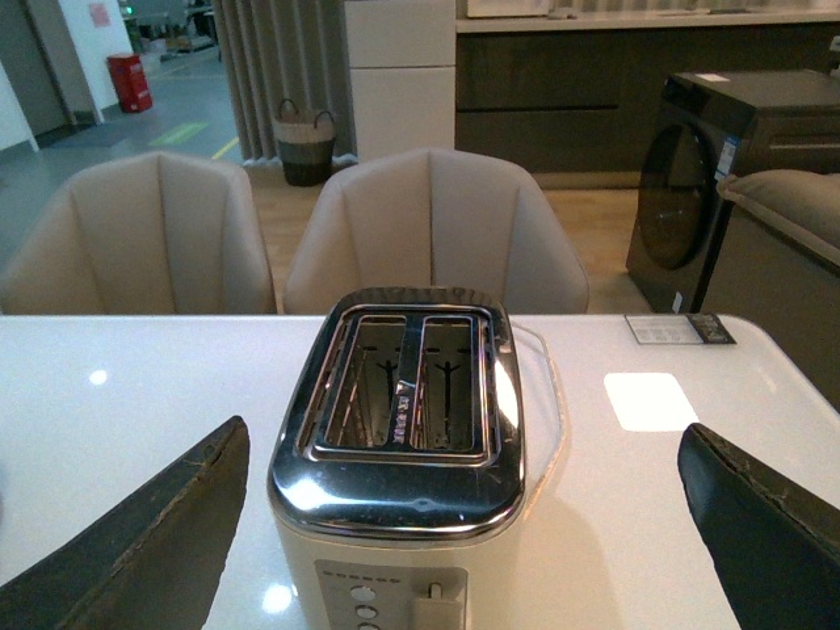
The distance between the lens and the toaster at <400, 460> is 30.0 cm.
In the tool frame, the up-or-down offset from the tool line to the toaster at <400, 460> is 15.0 cm down.
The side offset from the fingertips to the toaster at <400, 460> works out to 1.9 cm left.
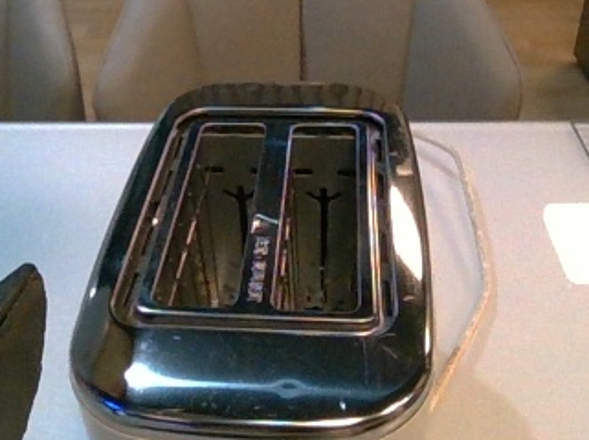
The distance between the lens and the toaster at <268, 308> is 30.7 cm.
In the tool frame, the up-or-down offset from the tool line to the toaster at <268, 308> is 14.9 cm down.
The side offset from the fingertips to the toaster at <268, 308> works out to 1.5 cm left.
